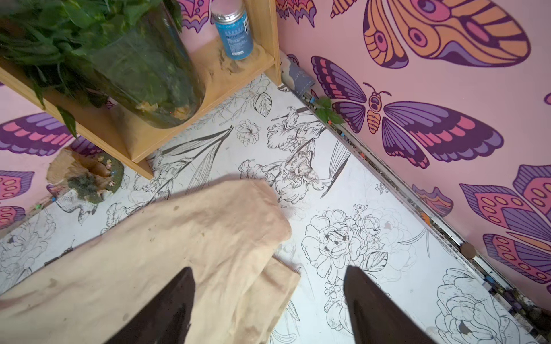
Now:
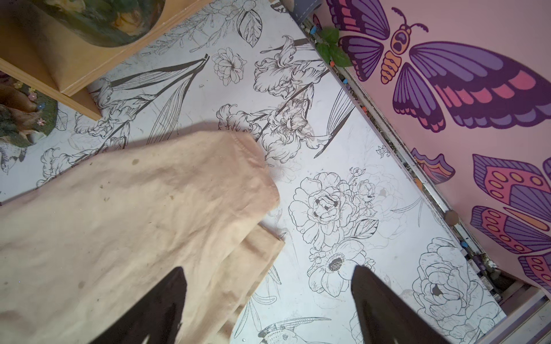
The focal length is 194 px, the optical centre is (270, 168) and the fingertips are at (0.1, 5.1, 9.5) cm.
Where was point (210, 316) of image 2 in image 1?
out of view
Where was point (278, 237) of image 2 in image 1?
[293, 270]
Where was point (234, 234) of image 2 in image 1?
[254, 262]
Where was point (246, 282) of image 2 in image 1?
[266, 315]
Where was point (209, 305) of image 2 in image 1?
[234, 341]
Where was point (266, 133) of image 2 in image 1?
[278, 180]
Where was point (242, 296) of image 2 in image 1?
[263, 331]
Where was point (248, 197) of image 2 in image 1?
[265, 229]
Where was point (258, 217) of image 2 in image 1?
[274, 246]
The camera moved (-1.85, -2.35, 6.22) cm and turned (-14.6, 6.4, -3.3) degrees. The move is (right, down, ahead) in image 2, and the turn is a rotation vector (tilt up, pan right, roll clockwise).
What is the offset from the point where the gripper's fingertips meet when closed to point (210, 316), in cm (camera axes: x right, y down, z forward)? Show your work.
In image 1: out of view, so can't triangulate
Depth ≈ 28.3 cm
Right of the camera ≈ -8.9 cm
Down from the camera ≈ 20.2 cm
Offset = (right, down, depth) - fingertips = (-8.9, 20.2, 28.3) - (0.1, 5.1, 9.5) = (-9.0, 15.1, 18.8) cm
Would closing now pinch that exact spot? no
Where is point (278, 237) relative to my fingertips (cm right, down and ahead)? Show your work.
In image 1: (293, 270)
Lens distortion: small, but non-square pixels can throw off triangulation
Depth ≈ 30.0 cm
Right of the camera ≈ 1.1 cm
Down from the camera ≈ 10.0 cm
Offset = (right, down, depth) - fingertips = (1.1, 10.0, 30.0) - (0.1, 5.1, 9.5) = (1.0, 4.9, 20.5) cm
Would closing now pinch that exact spot? no
